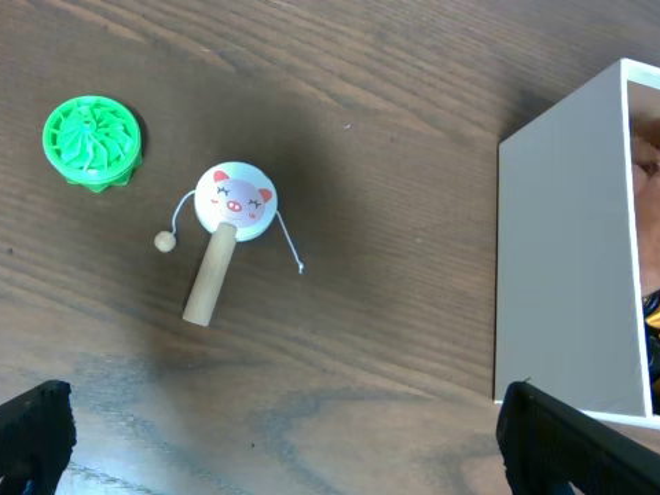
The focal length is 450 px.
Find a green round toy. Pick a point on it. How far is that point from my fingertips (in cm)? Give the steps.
Where the fingertips would meet: at (275, 406), depth: about 9.5 cm
Green round toy: at (91, 136), depth: about 24.4 cm
Forward = object depth - fingertip depth = 24.4 - 9.5 = 14.9 cm
Right of the fingertips: about -10.2 cm
Down from the fingertips: about -9.5 cm
Distance = sqrt(forward^2 + right^2 + down^2) = sqrt(14.9^2 + (-10.2)^2 + (-9.5)^2) = 20.4 cm
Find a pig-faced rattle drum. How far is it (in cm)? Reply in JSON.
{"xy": [235, 193], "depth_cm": 27.0}
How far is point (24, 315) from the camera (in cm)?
23.9
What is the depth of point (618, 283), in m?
0.207
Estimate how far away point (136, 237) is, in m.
0.262
